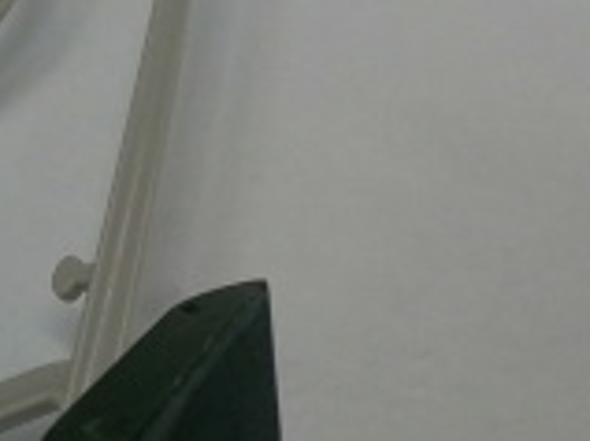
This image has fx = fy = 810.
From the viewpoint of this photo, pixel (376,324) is 7.6 in away.
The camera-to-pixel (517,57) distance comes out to 9.3 in.
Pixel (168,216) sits 8.9 in from the camera.
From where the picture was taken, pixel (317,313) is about 7.8 in away.
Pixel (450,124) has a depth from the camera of 8.9 in.
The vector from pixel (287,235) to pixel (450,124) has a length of 2.2 in.
